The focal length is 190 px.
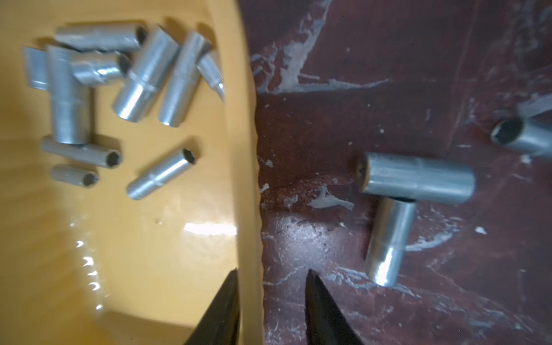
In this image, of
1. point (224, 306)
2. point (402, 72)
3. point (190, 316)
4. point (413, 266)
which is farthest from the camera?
point (190, 316)

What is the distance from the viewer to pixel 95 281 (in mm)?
153

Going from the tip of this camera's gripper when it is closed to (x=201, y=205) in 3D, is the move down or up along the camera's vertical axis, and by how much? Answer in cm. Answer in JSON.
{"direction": "up", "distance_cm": 2.9}

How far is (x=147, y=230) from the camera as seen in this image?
13.7cm

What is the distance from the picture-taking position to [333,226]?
0.397 feet

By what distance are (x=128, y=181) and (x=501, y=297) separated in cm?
24.3

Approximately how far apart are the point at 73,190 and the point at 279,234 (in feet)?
0.48

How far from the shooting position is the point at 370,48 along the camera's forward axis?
96 millimetres

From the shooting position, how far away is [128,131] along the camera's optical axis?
120 millimetres

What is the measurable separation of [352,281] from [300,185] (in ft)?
0.23

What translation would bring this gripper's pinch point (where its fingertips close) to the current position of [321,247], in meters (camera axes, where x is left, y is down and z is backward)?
(-0.032, -0.003, -0.030)

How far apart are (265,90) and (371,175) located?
0.07m

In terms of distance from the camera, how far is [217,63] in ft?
0.30

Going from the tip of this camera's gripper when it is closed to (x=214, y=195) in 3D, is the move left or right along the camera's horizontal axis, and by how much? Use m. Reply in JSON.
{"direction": "left", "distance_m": 0.037}

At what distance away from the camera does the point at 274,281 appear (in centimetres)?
13.7

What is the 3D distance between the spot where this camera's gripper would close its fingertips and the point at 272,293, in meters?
0.06

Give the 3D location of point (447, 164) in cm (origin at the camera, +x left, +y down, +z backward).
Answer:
(-8.2, -0.2, -9.0)

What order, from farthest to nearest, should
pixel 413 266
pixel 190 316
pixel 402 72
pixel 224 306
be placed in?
pixel 190 316, pixel 413 266, pixel 402 72, pixel 224 306

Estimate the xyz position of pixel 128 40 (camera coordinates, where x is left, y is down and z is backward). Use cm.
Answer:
(7.1, -6.0, -9.6)

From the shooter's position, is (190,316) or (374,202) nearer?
(374,202)

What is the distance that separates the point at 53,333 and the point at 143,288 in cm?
5.6

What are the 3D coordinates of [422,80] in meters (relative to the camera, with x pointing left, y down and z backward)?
(-0.075, -0.041, -0.096)

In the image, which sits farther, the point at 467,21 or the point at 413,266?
the point at 413,266

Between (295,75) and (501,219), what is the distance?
0.14 meters

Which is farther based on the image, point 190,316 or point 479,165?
point 190,316

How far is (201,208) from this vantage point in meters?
0.13

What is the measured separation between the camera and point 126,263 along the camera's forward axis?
5.76 inches
